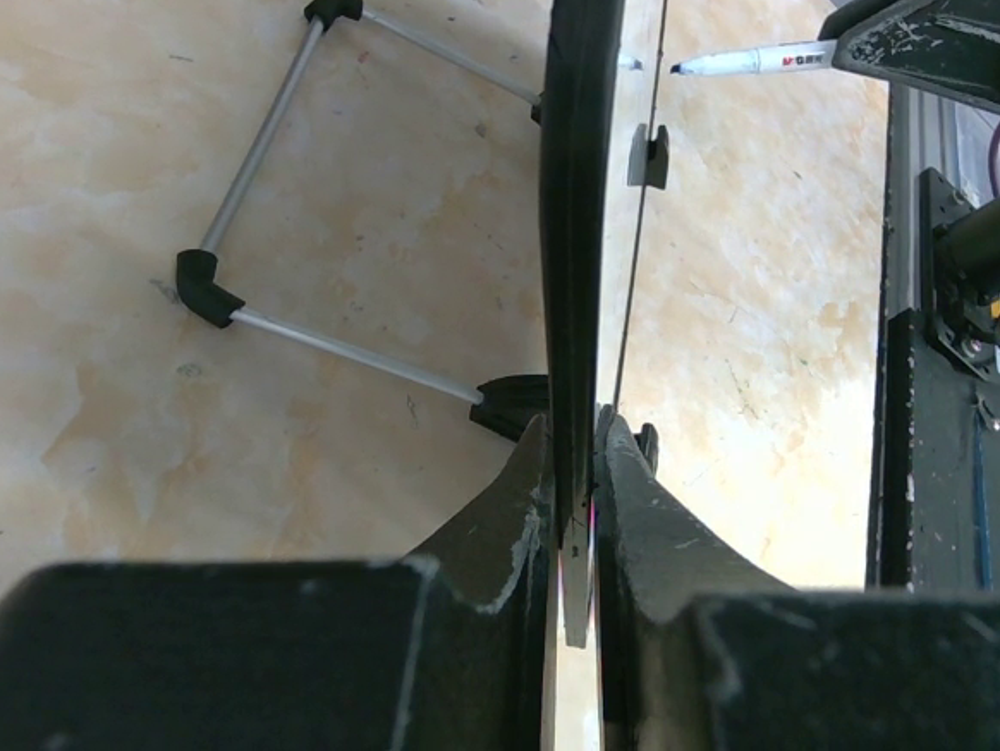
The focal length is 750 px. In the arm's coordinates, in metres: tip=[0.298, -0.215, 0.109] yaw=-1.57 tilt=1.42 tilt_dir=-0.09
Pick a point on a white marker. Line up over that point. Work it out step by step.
White marker: at (803, 55)
Spot straight below the gripper: (405, 549)
Gap right in the image ≈ 0.094 m
Gap up in the image ≈ 0.170 m
Image right, in the arm's axes = (cos(yaw), sin(yaw)) = (cos(-1.57), sin(-1.57)) = (0.001, -1.000)
Image up, in the arm's axes = (-sin(yaw), cos(yaw)) = (1.000, 0.001)
Move = gap right × image right + gap up × image up = 0.094 × (0.001, -1.000) + 0.170 × (1.000, 0.001) = (0.170, -0.094) m
Goal = tip + move = (0.298, -0.215) + (0.170, -0.094) = (0.468, -0.309) m
Distance to move = √(0.170² + (-0.094)²) = 0.194 m
Lined up already (within 0.02 m)? 0.194 ≥ 0.02, so no
